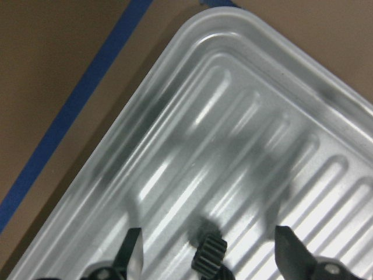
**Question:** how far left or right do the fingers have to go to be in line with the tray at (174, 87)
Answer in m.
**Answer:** left by 0.019

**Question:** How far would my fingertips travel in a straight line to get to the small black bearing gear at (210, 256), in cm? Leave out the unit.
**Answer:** 1.6

